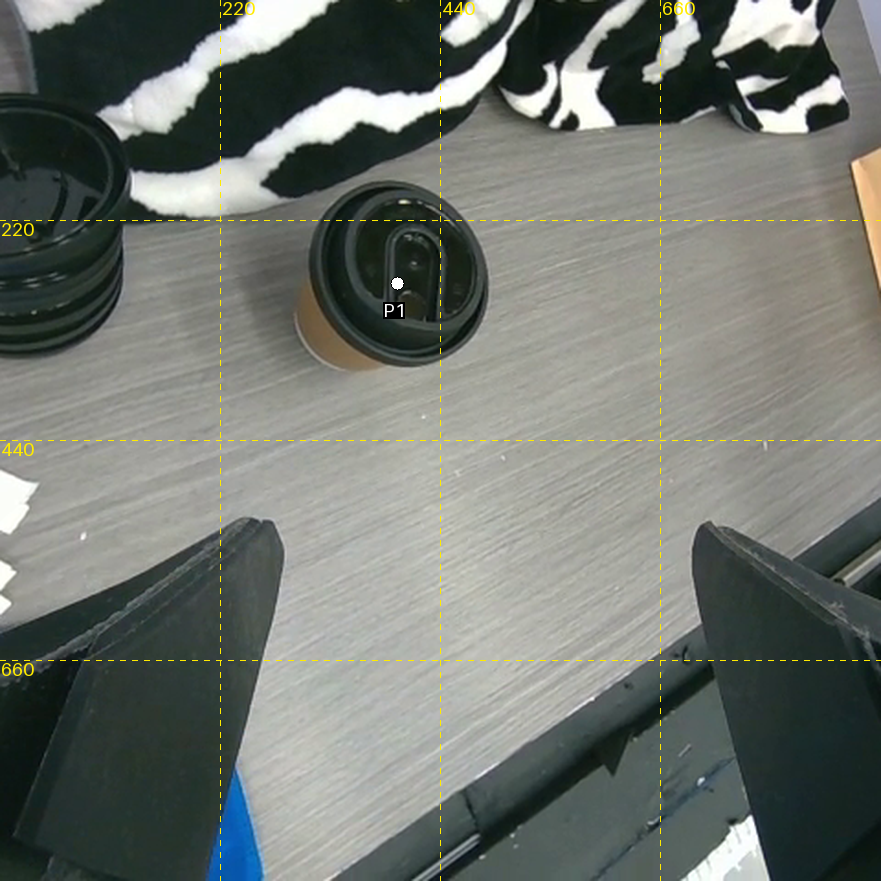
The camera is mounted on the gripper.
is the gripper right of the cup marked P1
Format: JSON {"result": true}
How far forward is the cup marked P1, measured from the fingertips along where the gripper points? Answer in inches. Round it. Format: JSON {"result_in": 7}
